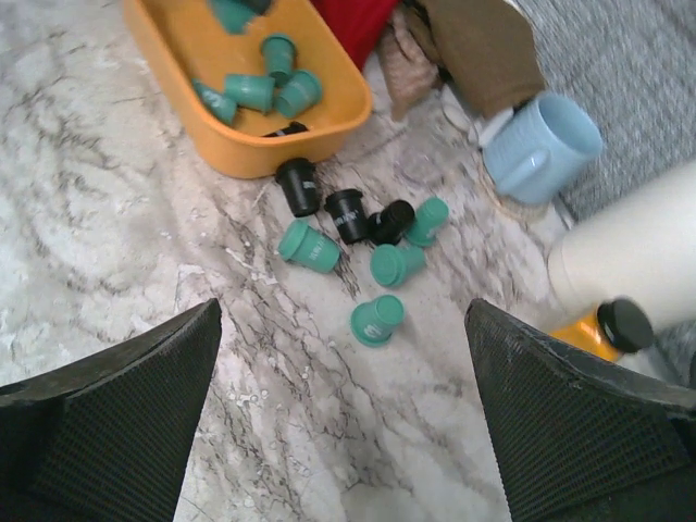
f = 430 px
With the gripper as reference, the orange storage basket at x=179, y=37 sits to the left.
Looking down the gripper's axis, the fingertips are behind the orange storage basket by 35cm.
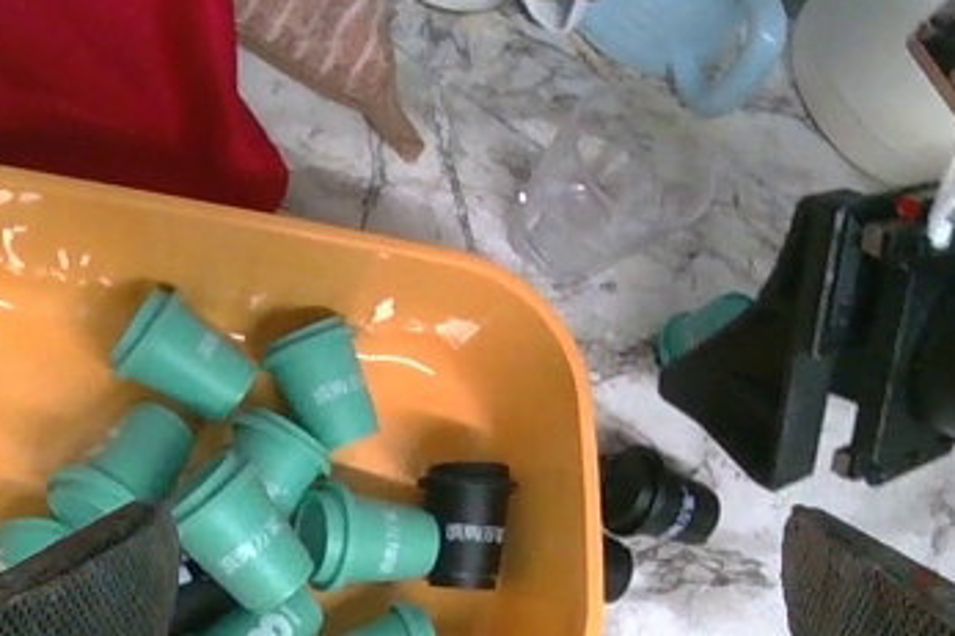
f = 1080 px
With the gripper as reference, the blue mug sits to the right.
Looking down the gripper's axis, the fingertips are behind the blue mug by 35cm.
